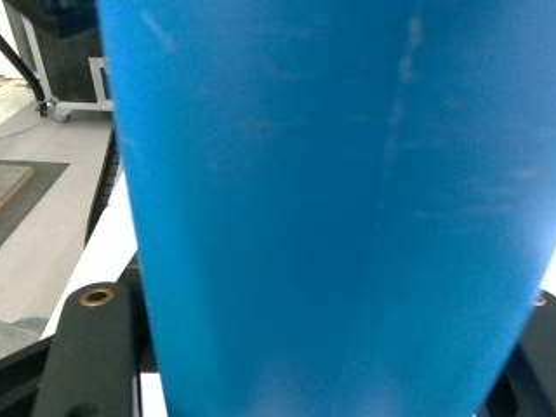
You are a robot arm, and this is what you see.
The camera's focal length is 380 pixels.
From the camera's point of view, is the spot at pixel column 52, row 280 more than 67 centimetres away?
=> Yes
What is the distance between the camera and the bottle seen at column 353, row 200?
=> 4.6 centimetres
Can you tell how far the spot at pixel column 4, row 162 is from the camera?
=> 153.5 centimetres
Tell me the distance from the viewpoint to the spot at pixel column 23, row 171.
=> 148.8 centimetres
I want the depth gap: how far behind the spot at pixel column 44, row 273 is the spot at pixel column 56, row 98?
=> 67.0 centimetres
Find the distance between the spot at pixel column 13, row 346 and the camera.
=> 30.1 centimetres
